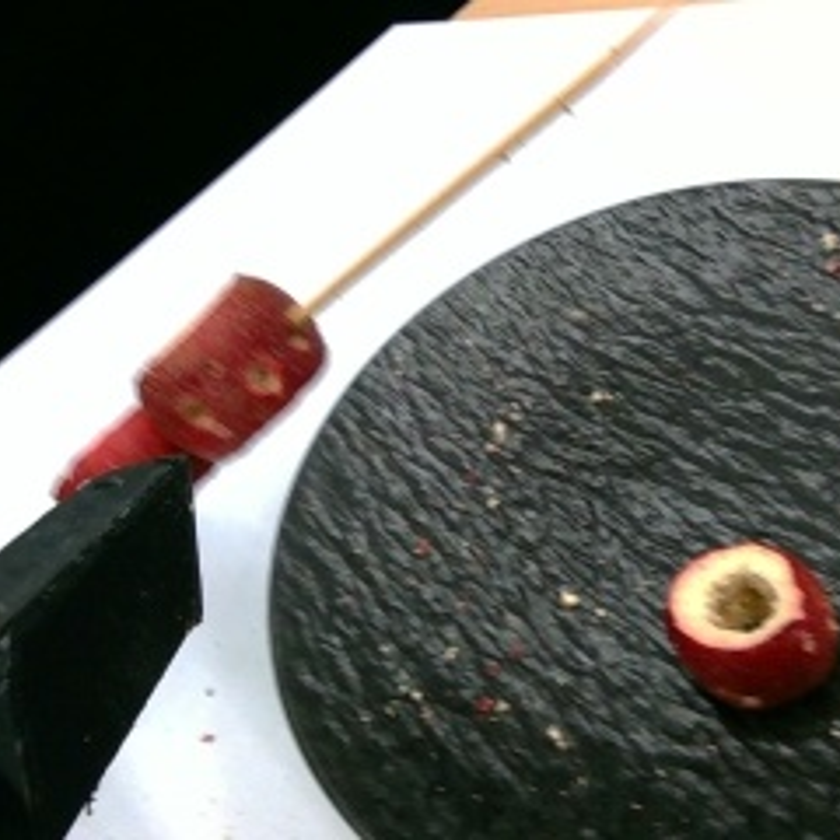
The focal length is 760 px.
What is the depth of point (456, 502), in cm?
21.7
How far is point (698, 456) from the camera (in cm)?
19.3
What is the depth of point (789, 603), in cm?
13.9
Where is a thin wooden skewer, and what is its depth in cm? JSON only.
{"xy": [589, 78], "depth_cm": 36.8}
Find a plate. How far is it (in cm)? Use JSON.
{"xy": [645, 400], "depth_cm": 21.1}
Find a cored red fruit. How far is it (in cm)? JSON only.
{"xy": [750, 614], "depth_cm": 14.4}
